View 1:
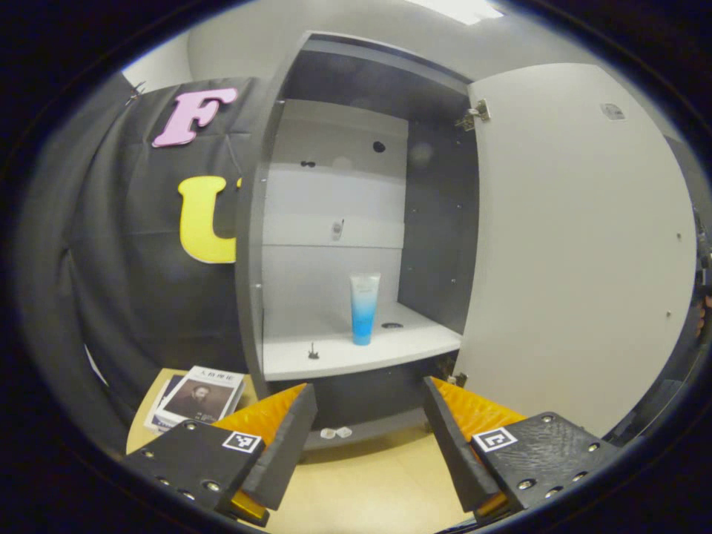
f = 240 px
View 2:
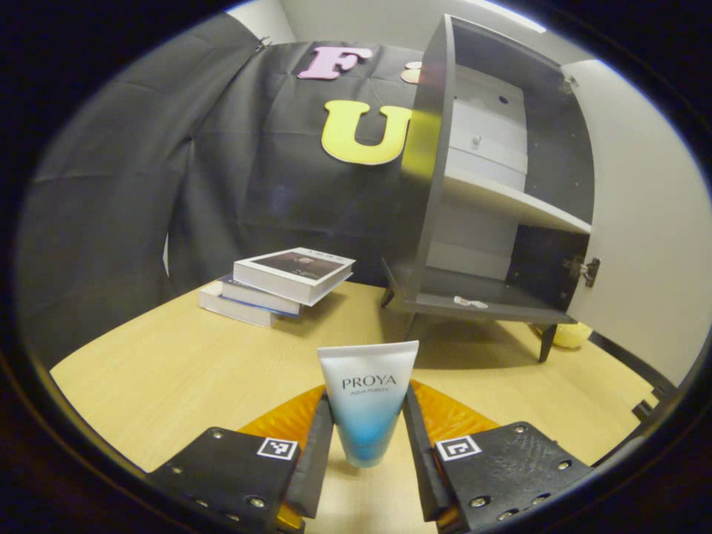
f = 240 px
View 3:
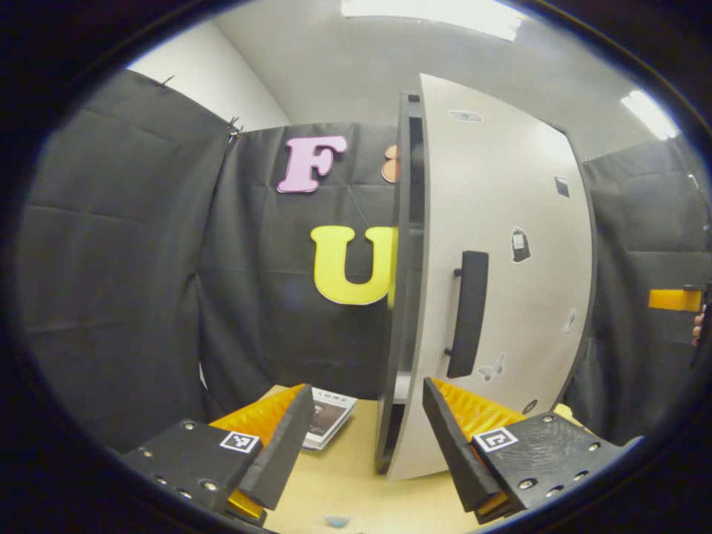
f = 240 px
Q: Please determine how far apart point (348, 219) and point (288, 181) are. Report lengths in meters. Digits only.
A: 0.370
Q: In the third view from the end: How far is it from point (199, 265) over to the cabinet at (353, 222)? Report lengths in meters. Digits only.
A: 0.541
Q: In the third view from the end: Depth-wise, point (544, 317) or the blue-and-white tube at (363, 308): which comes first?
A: point (544, 317)
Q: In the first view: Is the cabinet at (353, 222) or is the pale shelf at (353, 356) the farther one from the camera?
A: cabinet
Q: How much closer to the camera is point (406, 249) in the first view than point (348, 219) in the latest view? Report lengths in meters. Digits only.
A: 0.270
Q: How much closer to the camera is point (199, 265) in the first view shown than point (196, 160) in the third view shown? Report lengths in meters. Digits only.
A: 0.229
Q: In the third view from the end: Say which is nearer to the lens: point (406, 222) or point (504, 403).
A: point (504, 403)
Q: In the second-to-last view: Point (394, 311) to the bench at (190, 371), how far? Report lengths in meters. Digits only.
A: 0.496
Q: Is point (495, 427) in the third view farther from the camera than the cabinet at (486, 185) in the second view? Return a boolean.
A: False
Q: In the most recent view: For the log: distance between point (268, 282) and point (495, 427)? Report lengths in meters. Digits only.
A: 0.957
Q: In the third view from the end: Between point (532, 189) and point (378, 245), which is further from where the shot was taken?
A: point (378, 245)
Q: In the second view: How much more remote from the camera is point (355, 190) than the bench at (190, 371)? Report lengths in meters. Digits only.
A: 0.521
